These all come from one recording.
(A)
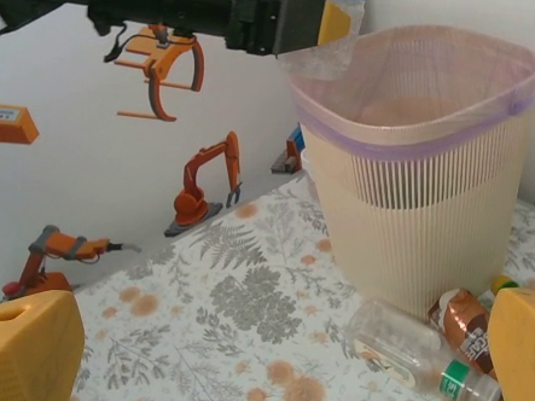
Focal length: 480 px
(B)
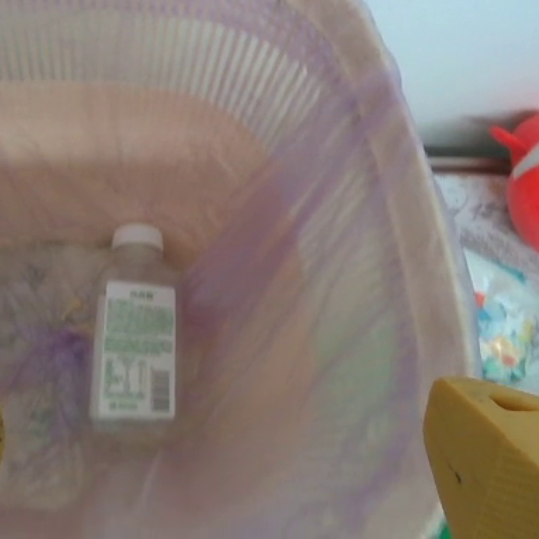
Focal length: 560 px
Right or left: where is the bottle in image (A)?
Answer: right
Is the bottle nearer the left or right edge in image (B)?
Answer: left
